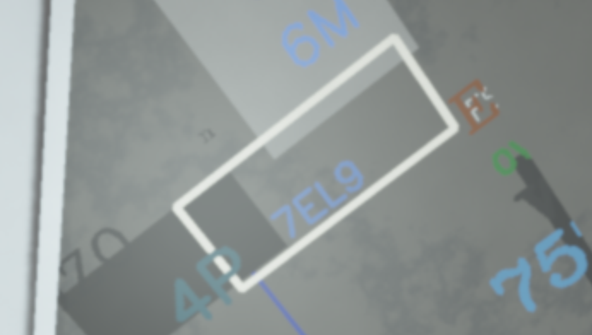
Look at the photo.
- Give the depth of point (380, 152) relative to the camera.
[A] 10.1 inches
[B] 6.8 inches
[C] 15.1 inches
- [A]
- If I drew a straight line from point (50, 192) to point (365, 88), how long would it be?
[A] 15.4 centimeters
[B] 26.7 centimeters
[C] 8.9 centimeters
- [C]
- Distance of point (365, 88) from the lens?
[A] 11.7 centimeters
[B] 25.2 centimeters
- [B]
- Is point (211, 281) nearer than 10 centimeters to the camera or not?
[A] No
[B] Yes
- [A]
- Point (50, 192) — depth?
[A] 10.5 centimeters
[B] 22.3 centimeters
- [B]
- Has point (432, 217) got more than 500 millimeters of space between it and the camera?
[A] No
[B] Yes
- [A]
